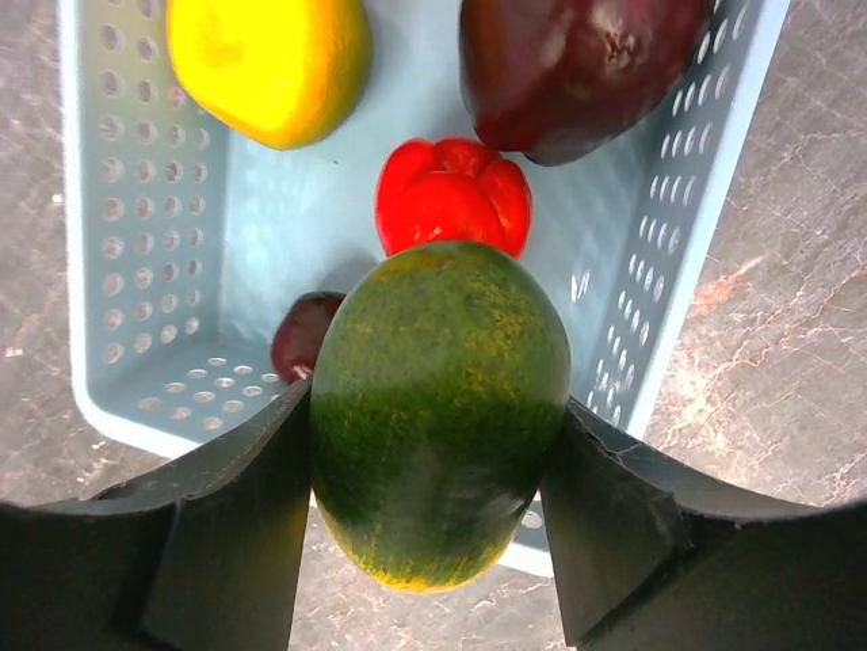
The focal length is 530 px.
Suppose a toss meant for the yellow fruit located at 271,61 hit the big maroon fruit located at 576,68 instead. Did it go wide to the left or right of the target, as seen by the camera?
Right.
Turn the photo upside down with a half-turn. Is the green fruit located at 436,339 then to the right or left of the big maroon fruit located at 576,68?
Right.
Assuming they are the same real size, which would fill more of this camera's frame, the red lobed fruit located at 454,197 or the green fruit located at 436,339?
The green fruit.
If the camera may only move in a straight line, which of the big maroon fruit located at 576,68 or the small dark fruit located at 305,332 is the shorter trip to bump?
The big maroon fruit.
If you stood in front of the camera looking at it, would the basket located at 136,271 be on your right?
Yes.
To drag a selection box from the center of the green fruit located at 436,339 to the center of the yellow fruit located at 271,61 in top-origin pixel coordinates, would the y displacement be positive or negative?
Negative.
